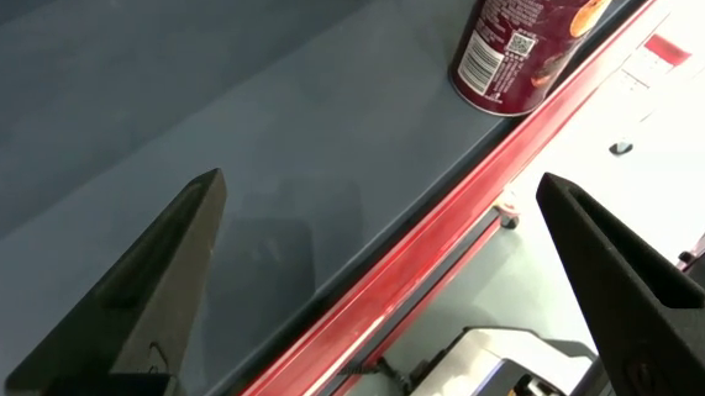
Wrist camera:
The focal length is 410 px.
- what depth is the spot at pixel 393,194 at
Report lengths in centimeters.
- Roughly 23.4 cm.
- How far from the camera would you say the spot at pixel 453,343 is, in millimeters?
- Its depth is about 912 mm.
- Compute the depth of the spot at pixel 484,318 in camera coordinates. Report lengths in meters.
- About 1.157 m from the camera.
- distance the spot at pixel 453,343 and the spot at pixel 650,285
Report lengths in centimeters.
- Estimated: 89.6 cm.
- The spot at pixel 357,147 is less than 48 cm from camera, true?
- yes
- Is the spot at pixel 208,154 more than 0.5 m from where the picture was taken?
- no
